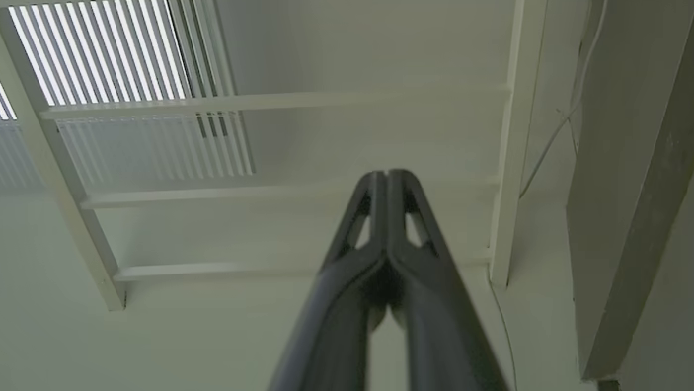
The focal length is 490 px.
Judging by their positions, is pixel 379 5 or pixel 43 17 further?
pixel 379 5

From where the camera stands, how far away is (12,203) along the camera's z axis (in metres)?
1.15

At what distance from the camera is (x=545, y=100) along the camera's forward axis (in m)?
1.01

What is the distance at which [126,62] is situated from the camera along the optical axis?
2.759 feet

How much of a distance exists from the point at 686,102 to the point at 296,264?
76.8 cm

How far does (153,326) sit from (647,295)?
0.98 metres

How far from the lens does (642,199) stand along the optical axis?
2.437 ft

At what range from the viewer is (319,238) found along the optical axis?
108.5cm

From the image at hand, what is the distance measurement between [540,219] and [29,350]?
114.4 cm

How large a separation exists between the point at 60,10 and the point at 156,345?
0.69 m

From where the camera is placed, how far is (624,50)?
749 millimetres

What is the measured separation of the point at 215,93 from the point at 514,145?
0.55 m

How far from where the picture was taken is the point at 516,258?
1061 millimetres

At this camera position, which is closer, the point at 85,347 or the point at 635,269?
the point at 635,269

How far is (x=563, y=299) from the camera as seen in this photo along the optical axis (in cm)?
104.9

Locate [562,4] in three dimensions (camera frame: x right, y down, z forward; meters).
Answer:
(0.430, -0.379, 0.905)

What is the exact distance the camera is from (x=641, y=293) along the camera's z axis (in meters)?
0.87

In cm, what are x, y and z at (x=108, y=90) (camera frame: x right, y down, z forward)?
(-42.8, -19.0, 87.3)

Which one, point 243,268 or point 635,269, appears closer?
point 635,269

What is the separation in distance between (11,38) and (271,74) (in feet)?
1.55

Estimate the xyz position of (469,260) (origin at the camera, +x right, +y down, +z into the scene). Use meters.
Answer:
(0.263, 0.136, 1.034)
